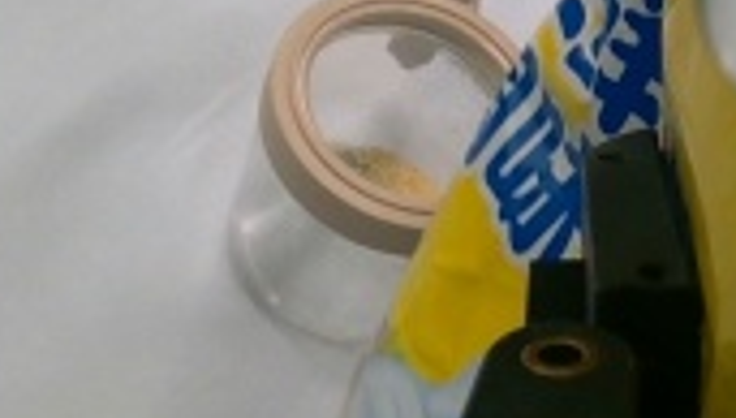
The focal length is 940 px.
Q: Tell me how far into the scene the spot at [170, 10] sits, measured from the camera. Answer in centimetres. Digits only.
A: 36.6
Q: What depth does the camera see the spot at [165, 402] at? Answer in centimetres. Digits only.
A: 30.3
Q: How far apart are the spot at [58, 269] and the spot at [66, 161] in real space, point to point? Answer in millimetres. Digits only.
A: 38
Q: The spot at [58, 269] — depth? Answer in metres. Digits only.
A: 0.314
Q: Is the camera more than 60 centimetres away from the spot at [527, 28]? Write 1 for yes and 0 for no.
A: 0
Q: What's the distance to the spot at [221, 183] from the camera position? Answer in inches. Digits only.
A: 13.3
